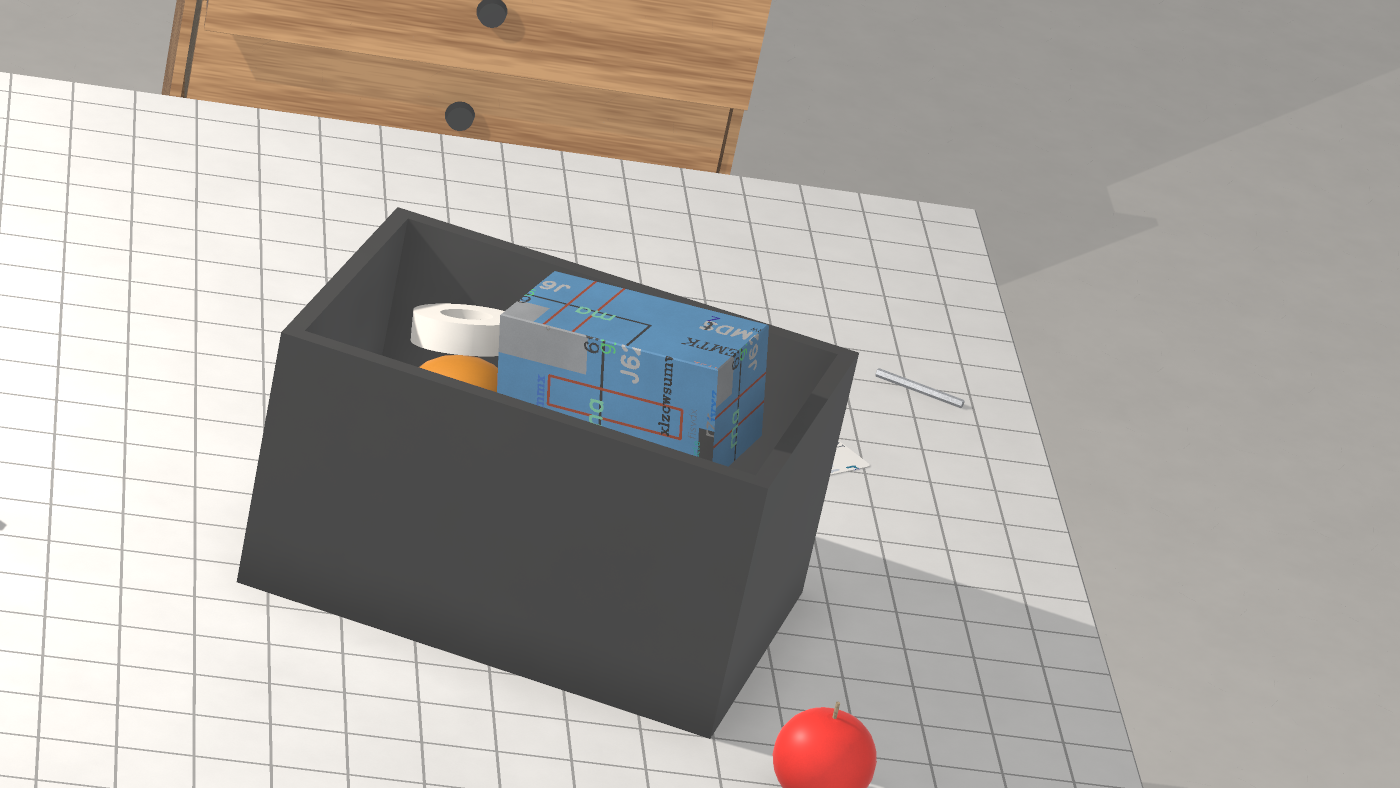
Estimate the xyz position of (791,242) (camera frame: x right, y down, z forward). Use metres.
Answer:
(0.064, -0.106, 3.637)

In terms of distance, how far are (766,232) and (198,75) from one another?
1229 mm

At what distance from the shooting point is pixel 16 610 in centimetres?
300.1

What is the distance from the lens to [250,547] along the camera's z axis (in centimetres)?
306.5

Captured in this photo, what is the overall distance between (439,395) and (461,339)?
0.354 feet

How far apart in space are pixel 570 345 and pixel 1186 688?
5.415ft

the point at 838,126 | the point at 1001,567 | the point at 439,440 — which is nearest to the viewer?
the point at 439,440

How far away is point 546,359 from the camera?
302.5 cm

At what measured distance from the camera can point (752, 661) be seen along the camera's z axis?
10.140 feet

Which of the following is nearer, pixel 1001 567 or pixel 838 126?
pixel 1001 567

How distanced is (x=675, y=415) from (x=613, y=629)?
0.131 meters

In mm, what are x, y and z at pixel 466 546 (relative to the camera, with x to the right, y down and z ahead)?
(-136, 89, 3021)

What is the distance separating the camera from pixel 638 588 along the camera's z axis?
299.9 centimetres

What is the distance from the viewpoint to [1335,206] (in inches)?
218.16

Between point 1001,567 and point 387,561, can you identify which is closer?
point 387,561

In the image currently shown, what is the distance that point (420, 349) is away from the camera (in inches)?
125.88

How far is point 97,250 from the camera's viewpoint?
3.419 m

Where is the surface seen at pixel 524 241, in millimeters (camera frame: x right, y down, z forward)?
(-121, -105, 3556)

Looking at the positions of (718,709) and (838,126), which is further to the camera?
(838,126)

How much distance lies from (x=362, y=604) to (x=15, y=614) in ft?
0.677

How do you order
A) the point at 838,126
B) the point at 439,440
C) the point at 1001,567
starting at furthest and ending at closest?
the point at 838,126
the point at 1001,567
the point at 439,440

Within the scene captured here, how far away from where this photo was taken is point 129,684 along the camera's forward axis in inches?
116.29

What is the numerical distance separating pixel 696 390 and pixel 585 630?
15.8cm
